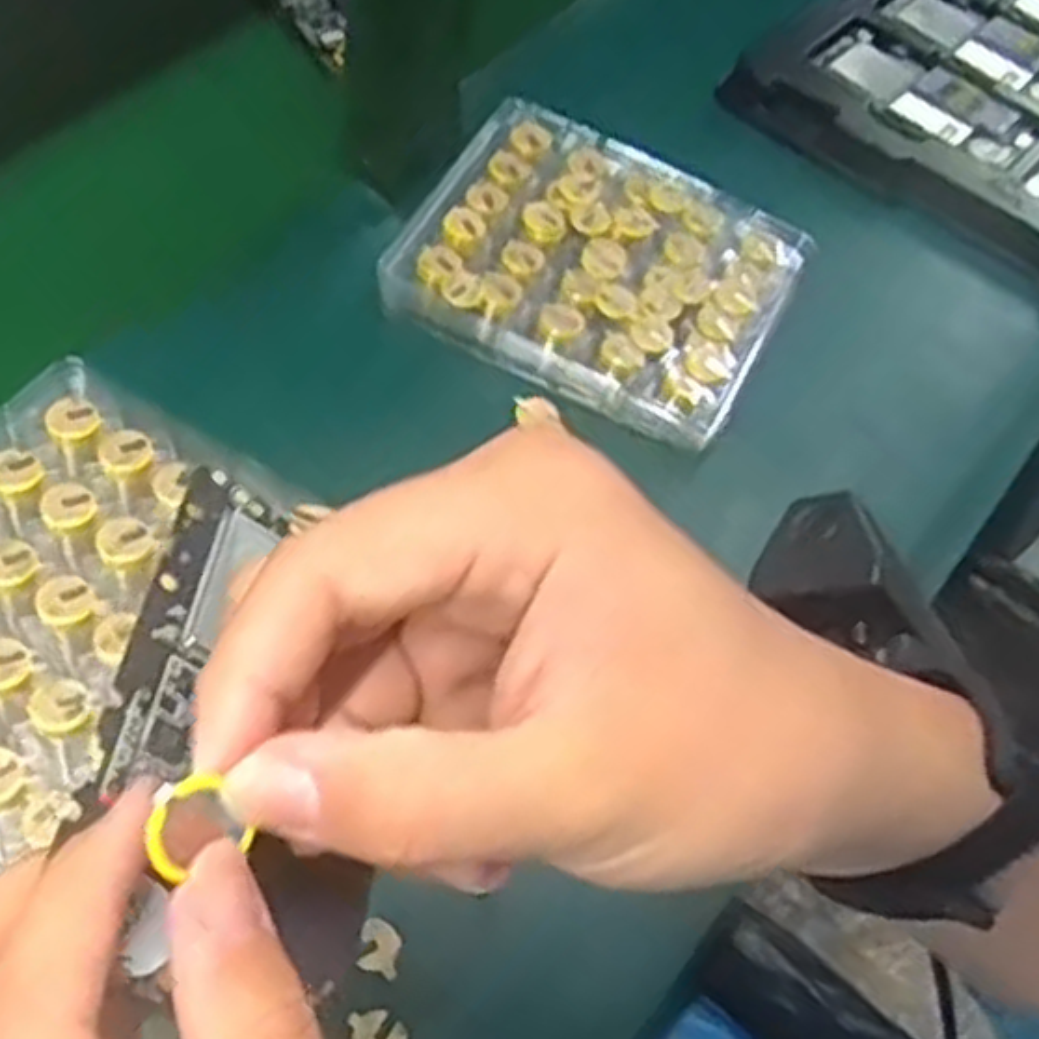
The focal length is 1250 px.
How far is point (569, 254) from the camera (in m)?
0.583
